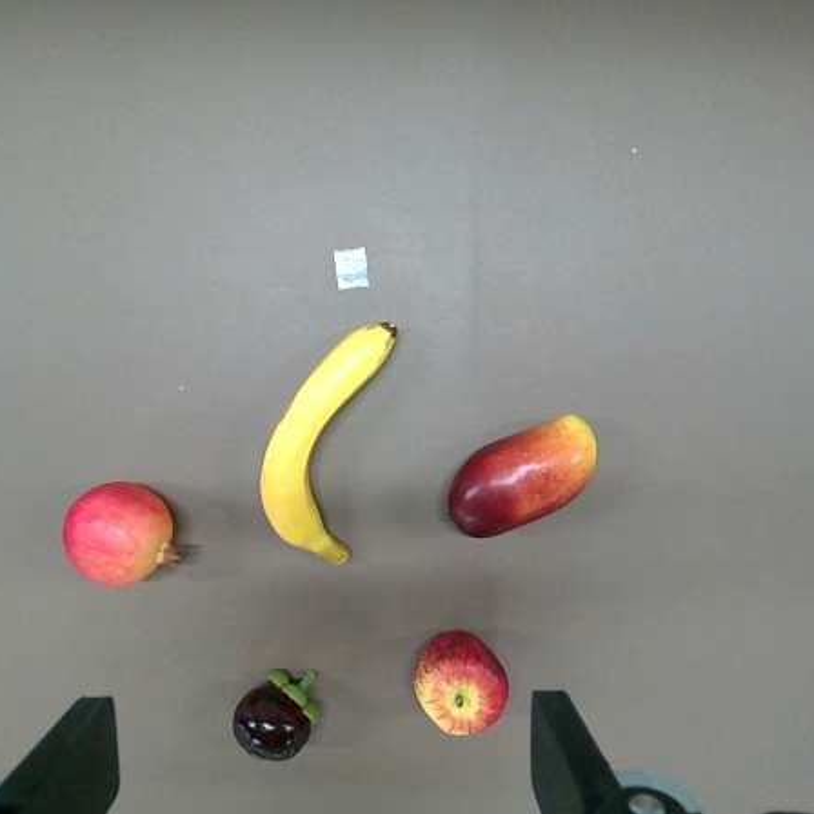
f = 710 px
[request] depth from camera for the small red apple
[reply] 0.511 m
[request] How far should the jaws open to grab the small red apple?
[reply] 0.067 m
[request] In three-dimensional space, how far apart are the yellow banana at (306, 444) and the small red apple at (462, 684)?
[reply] 0.209 m
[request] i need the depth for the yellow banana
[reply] 0.523 m
